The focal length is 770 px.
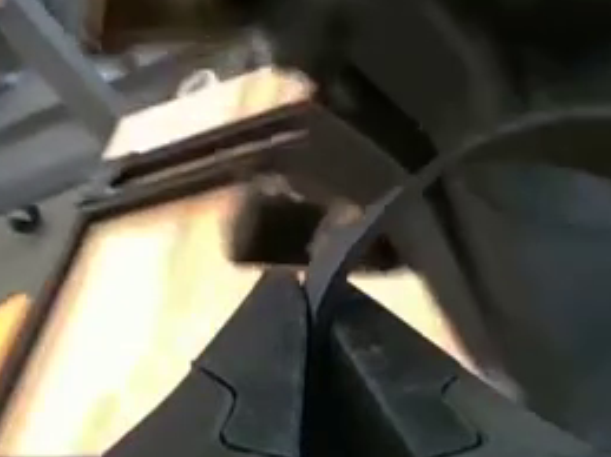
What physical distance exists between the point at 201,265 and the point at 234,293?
62 mm

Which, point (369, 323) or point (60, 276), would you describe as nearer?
point (369, 323)

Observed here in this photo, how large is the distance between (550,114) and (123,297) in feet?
1.930

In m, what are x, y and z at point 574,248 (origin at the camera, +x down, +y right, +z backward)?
(0.003, 0.043, -0.127)

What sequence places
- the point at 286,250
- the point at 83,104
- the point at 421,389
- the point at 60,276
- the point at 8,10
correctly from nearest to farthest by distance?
the point at 421,389 < the point at 286,250 < the point at 60,276 < the point at 8,10 < the point at 83,104

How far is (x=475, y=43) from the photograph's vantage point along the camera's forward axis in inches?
4.95

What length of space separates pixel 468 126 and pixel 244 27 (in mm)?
52

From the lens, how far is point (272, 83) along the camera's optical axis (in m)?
0.786

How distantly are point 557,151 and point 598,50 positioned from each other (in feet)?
0.067

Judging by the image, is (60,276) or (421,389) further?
(60,276)

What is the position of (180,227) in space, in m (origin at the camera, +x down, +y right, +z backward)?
(-0.002, -0.116, -0.703)

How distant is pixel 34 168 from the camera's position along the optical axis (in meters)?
2.066

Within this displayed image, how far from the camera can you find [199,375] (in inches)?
2.89

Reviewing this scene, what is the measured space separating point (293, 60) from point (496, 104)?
0.143ft

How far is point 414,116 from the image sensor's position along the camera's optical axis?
0.448 feet

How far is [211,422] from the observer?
0.212ft

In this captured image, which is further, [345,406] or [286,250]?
[286,250]

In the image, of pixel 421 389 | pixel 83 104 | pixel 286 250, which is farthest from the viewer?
pixel 83 104

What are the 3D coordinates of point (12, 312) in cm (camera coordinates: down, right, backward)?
(9.3, -32.5, -83.1)

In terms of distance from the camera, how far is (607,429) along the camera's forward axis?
123mm

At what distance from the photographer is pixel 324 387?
9.0 centimetres

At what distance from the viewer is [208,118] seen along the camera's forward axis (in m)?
0.797
